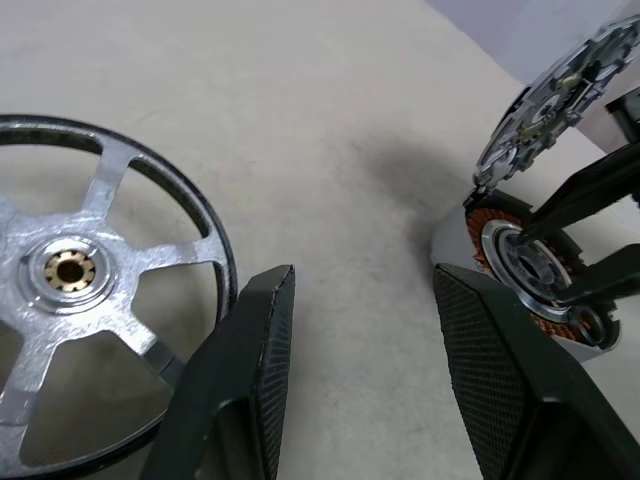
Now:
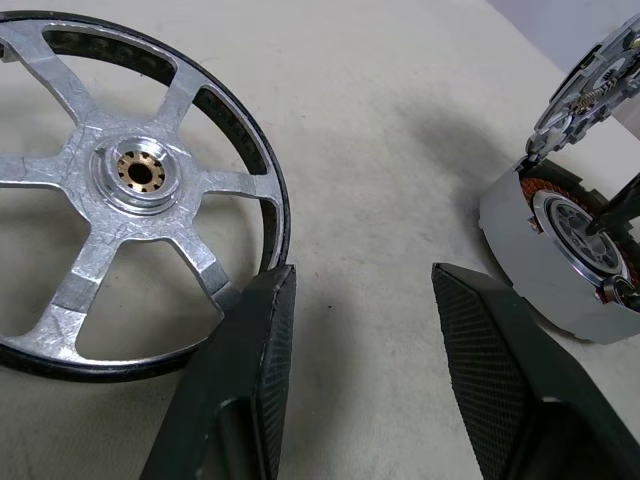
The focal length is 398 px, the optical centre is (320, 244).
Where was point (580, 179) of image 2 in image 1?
[530, 206]
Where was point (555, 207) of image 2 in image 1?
[504, 238]
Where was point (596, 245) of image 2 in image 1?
[546, 273]
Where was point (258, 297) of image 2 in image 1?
on the gripper
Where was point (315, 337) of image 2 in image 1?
hidden
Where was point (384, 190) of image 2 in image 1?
[334, 231]
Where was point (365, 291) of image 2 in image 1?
[310, 341]
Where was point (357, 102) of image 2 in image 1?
[310, 141]
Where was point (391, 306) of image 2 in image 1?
[337, 354]
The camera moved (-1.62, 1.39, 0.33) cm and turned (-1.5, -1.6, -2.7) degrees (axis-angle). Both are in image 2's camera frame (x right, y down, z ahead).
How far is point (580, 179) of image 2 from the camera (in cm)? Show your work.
In image 1: (530, 206)
Lens distortion: small
Corrected for the turn = (530, 206) rotated by (1.5, 1.6, 2.7) degrees = (547, 205)
Shift in x = 547 - 580 = -33 px
Pixels from centre = 547 - 320 = 227 px
Depth = (focal length * move right - pixels from centre * move ahead) / shift = (398 * (-1.62) - 227 * 0.33) / (-33) = (-644.76 - 74.91) / (-33) = -719.67 / (-33) = 21.8 cm
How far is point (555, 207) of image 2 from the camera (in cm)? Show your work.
In image 1: (504, 238)
Lens distortion: small
Corrected for the turn = (504, 238) rotated by (1.5, 1.6, 2.7) degrees = (518, 236)
Shift in x = 518 - 555 = -37 px
Pixels from centre = 518 - 320 = 198 px
Depth = (focal length * move right - pixels from centre * move ahead) / shift = (398 * (-1.62) - 198 * 0.33) / (-37) = (-644.76 - 65.34) / (-37) = -710.1 / (-37) = 19.2 cm
